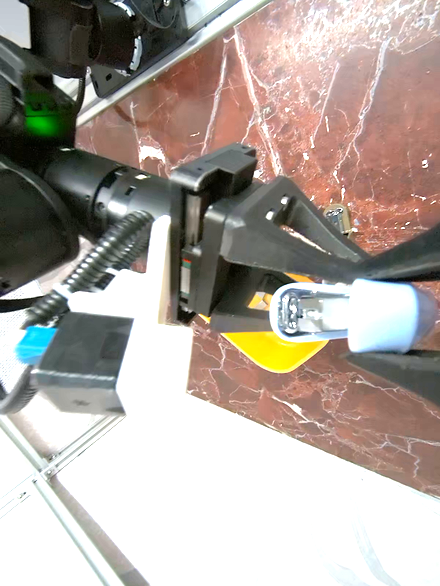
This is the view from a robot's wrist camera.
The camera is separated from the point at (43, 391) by 8 centimetres.
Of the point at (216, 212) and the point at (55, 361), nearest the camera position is the point at (55, 361).
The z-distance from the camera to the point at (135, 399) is 8 centimetres.
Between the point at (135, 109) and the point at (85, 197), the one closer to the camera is the point at (85, 197).
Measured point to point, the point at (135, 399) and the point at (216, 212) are 8 centimetres apart.
